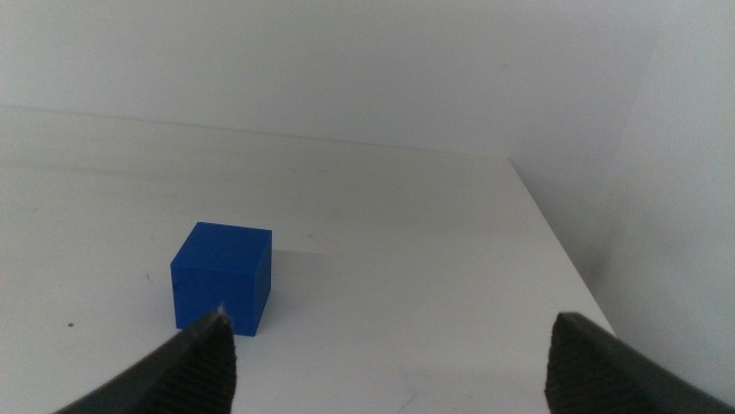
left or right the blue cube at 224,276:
left
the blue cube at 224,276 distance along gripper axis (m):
0.181
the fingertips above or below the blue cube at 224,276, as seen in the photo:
below
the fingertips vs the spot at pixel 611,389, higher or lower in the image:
higher
